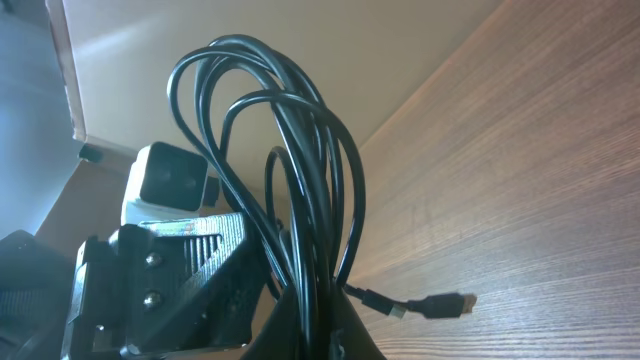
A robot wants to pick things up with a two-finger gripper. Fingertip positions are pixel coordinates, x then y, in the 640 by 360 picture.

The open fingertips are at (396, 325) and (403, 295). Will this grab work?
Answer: Yes

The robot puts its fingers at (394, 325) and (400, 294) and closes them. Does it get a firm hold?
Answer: Yes

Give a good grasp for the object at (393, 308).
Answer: [[392, 323], [398, 294]]

